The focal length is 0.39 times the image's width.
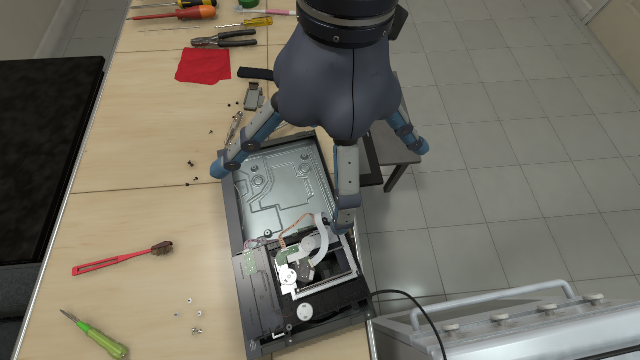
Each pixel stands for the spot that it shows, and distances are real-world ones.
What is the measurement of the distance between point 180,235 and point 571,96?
8.266 feet

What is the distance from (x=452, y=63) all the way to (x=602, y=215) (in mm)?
1311

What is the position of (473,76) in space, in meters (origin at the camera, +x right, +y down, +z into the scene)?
(1.108, -0.747, 1.900)

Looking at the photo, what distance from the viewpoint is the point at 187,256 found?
48.2 cm

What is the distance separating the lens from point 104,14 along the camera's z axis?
2.11 meters

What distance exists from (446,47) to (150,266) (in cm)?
232.4

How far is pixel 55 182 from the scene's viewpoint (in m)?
1.00

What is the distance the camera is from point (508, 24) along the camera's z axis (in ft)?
7.04

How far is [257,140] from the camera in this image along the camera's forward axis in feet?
0.75

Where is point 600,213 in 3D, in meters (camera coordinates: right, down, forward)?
(1.582, 0.189, 1.484)

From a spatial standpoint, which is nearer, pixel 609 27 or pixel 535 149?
pixel 535 149

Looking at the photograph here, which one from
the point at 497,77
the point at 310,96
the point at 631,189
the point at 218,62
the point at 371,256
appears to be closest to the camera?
the point at 310,96

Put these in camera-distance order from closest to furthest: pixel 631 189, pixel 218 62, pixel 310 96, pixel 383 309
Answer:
pixel 310 96, pixel 218 62, pixel 383 309, pixel 631 189

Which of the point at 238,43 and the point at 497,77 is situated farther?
the point at 497,77

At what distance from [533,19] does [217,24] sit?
2658 mm

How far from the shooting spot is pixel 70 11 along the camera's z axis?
6.844 feet

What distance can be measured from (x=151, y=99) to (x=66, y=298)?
436mm

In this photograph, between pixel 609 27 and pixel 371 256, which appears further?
pixel 609 27

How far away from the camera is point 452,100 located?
180.5cm

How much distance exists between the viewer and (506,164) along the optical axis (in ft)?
5.26

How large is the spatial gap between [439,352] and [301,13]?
56.8cm

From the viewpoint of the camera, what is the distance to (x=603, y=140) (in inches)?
66.46

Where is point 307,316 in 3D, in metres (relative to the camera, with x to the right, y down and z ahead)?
(-0.018, 0.201, 0.387)
